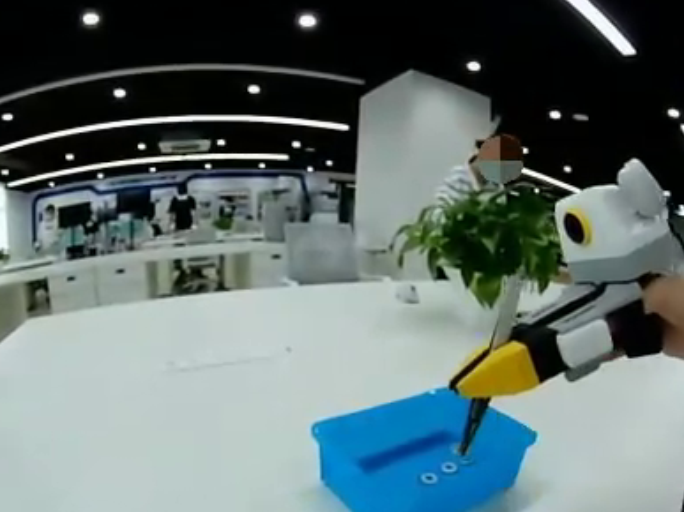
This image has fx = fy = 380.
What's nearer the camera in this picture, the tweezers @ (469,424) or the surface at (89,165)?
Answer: tweezers @ (469,424)
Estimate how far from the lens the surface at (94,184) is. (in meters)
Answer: 4.895
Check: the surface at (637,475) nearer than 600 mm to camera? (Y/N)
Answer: Y.
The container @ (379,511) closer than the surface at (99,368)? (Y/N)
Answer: Y.
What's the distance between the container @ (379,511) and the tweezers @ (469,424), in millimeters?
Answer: 85
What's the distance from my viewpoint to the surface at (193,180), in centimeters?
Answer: 523.2
